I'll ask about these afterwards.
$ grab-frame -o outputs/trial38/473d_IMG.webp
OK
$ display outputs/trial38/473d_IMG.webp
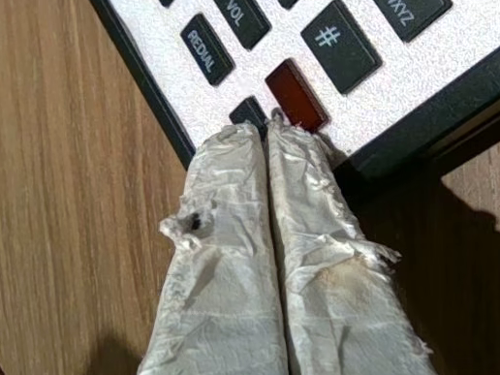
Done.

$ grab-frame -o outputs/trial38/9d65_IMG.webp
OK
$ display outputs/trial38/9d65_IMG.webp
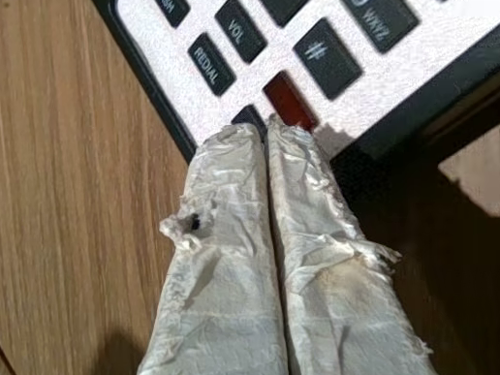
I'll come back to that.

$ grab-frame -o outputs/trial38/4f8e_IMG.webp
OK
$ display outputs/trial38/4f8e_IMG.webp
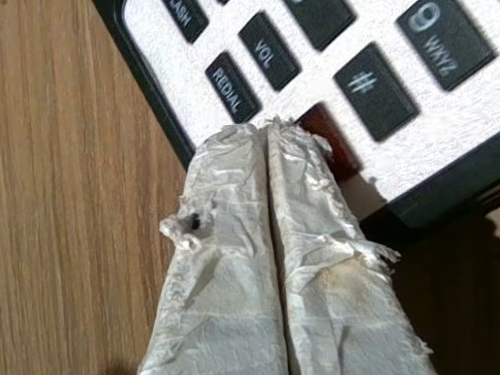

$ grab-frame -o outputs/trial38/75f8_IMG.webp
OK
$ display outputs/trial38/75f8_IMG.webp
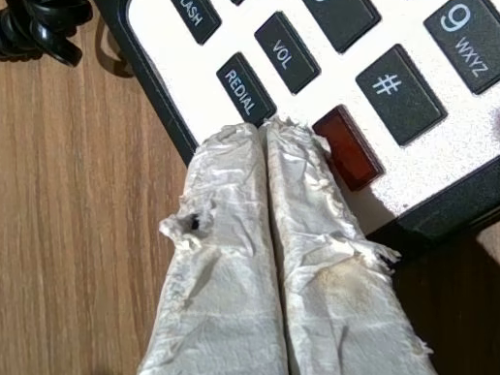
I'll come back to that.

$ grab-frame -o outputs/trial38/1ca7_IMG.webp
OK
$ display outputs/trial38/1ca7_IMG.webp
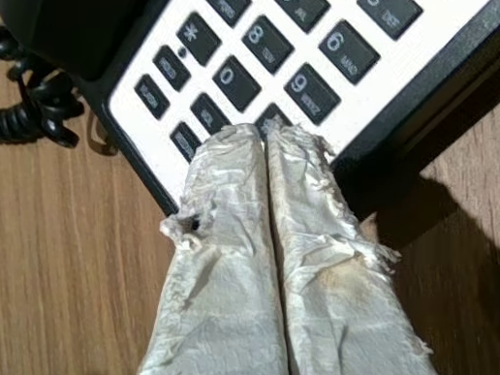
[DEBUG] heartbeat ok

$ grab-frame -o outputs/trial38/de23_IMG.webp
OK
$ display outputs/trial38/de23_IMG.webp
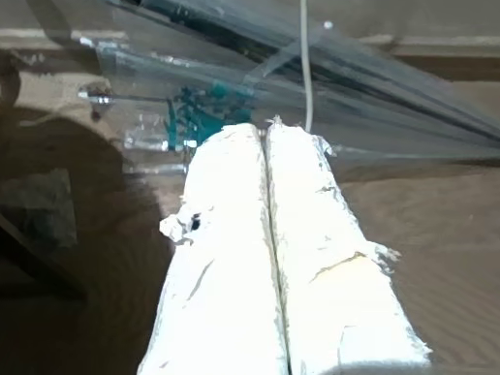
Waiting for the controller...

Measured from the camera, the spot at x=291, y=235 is 9.2 cm away.
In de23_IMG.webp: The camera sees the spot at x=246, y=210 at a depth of 9.3 cm.
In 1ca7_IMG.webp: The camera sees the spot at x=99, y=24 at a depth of 20.1 cm.
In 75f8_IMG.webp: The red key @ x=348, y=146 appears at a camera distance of 11.6 cm.
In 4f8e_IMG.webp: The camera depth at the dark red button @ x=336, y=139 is 11.8 cm.
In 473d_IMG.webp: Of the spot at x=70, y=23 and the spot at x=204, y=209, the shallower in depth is the spot at x=204, y=209.
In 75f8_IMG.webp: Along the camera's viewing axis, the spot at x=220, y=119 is 13.3 cm out.
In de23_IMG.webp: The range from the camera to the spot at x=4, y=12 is 75.1 cm.
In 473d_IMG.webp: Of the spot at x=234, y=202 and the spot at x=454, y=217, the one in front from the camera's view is the spot at x=234, y=202.
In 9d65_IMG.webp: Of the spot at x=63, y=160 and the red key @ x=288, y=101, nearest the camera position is the red key @ x=288, y=101.
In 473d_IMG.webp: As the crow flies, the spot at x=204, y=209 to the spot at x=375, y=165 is 3.5 cm.
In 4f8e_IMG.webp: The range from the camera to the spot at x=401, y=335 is 8.0 cm.
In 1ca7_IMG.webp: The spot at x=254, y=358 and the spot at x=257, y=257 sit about 1.6 cm from each other.
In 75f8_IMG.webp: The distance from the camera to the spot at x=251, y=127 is 12.0 cm.
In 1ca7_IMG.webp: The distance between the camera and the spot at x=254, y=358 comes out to 7.5 cm.
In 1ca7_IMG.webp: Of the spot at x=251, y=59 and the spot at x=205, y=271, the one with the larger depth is the spot at x=251, y=59.
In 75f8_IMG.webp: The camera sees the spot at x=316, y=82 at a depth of 11.8 cm.
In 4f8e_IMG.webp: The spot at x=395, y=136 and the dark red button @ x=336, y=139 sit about 1.2 cm from each other.
